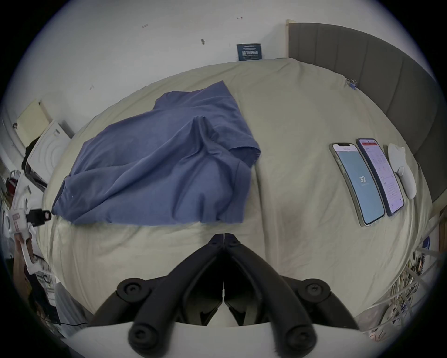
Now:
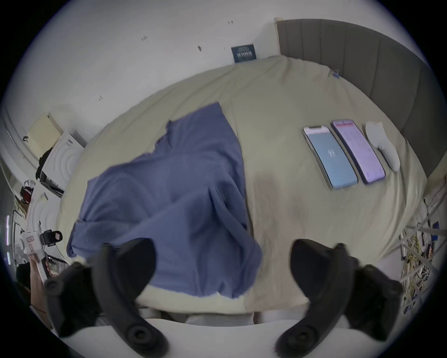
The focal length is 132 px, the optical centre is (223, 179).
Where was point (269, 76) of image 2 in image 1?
[283, 77]
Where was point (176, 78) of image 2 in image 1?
[174, 70]
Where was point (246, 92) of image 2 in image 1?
[258, 90]
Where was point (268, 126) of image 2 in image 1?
[292, 136]
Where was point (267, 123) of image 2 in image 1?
[291, 131]
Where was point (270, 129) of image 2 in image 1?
[295, 140]
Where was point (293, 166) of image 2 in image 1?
[326, 195]
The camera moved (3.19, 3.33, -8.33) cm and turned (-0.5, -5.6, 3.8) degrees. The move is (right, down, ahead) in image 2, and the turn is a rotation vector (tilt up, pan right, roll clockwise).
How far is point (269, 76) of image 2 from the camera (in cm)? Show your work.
Match in image 1: (283, 77)
Lens distortion: too large to triangulate
Estimated depth ≈ 38.9 cm
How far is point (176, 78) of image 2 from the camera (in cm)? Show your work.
Match in image 1: (174, 70)
Lens distortion: too large to triangulate
Estimated depth ≈ 79.8 cm
